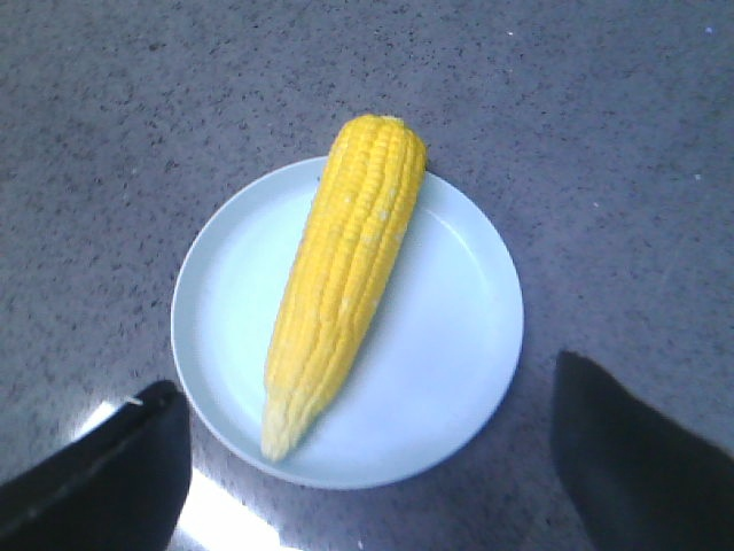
Work out how far left or right the plate @ (x=429, y=379) is from the claw.
1: left by 3 cm
2: right by 3 cm
-> 2
Camera distance of the plate @ (x=429, y=379)?
1: 17 cm
2: 30 cm
-> 2
Along the direction of approach, how far does the corn @ (x=365, y=198) lie ahead of the tips?
1: 17 cm
2: 9 cm
-> 1
